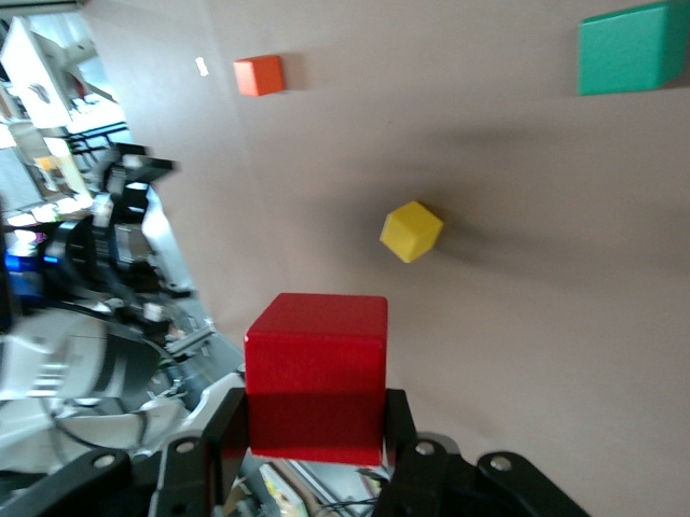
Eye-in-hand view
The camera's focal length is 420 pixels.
In the camera's image, would moving the orange block @ x=260, y=74 straight to the left head it toward the cube @ x=633, y=47?
Answer:
no
If a robot misplaced the orange block @ x=260, y=74 onto the cube @ x=633, y=47's location, which direction in the image fixes it, right or left?
Answer:
left
Suppose the lens is sharp at the distance of the red block @ x=315, y=347. Is the yellow block @ x=411, y=232 blurry from being in front of the focus or behind the focus?
Answer:
behind the focus
Which direction should the yellow block @ x=411, y=232 be pushed, away from the camera or toward the camera, so it ends up the same distance from the lens as the red block @ x=315, y=347?
Answer:
toward the camera
